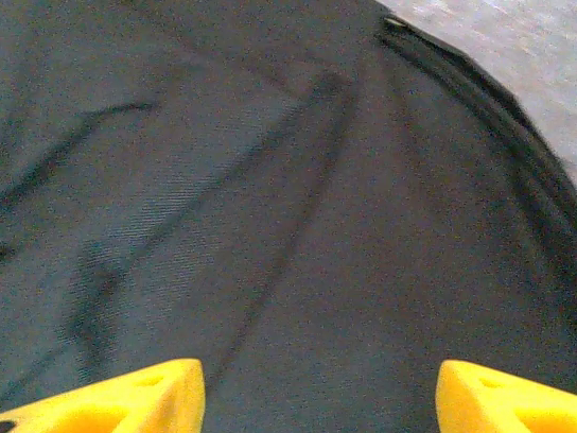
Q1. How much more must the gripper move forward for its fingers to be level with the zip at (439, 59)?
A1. 17.5 centimeters

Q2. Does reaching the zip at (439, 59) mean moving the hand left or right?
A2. right

